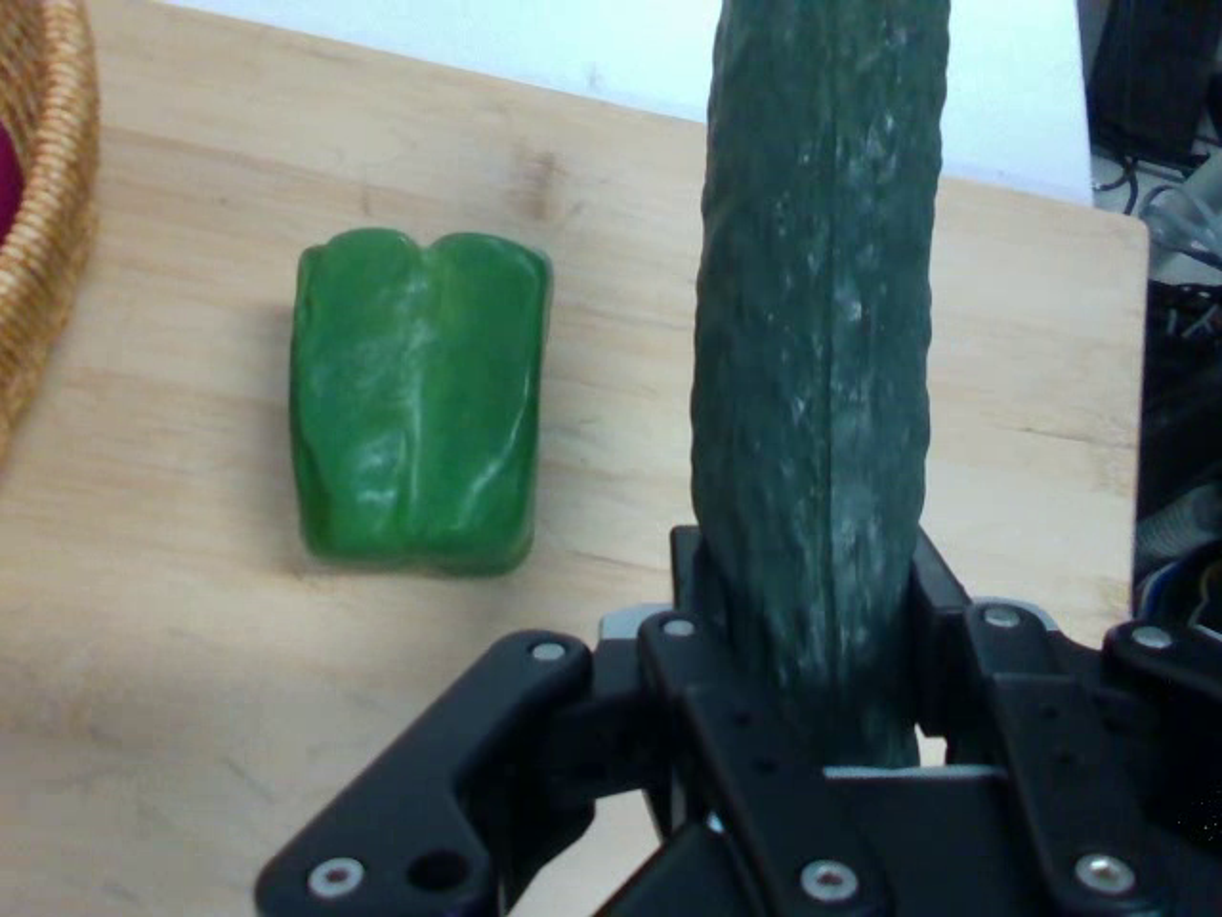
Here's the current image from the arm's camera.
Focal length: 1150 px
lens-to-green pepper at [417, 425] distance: 26 centimeters
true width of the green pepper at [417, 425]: 6 centimeters
